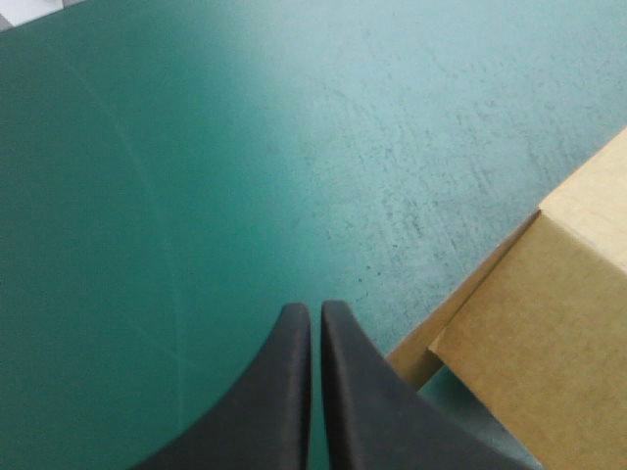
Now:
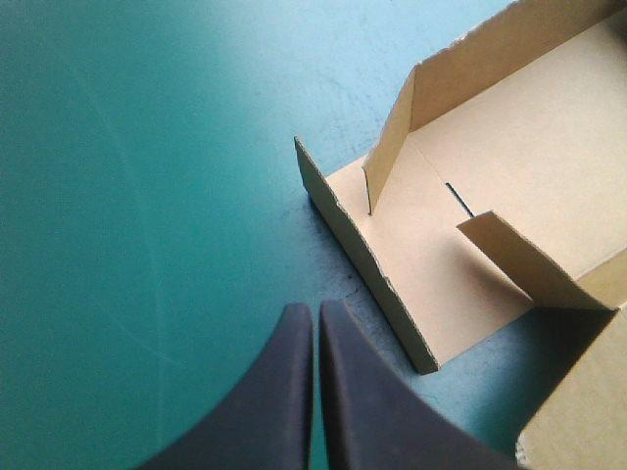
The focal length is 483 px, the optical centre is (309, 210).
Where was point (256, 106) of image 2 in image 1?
[266, 119]
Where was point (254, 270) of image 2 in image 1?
[266, 275]
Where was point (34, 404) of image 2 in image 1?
[61, 405]
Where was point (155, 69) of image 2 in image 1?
[170, 86]
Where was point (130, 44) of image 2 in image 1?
[147, 64]
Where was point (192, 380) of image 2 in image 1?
[208, 380]
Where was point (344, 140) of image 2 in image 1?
[350, 149]
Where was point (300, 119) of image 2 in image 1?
[308, 131]
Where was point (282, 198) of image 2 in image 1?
[292, 205]
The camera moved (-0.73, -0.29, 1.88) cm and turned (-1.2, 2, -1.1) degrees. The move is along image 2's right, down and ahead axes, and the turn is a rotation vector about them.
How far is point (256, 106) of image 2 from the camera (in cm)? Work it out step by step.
Same point in image 1: (266, 119)
Lens distortion: small
Corrected for the turn = (266, 119) rotated by (1.2, -2, 1.1) degrees = (251, 107)
Disparity in x = 251 - 256 = -5 px, too small to triangulate
Depth by eye ≈ 45.8 cm
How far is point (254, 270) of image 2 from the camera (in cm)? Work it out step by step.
Same point in image 1: (266, 275)
Lens distortion: small
Corrected for the turn = (266, 275) rotated by (1.2, -2, 1.1) degrees = (248, 264)
Disparity in x = 248 - 254 = -6 px, too small to triangulate
Depth by eye ≈ 40.7 cm
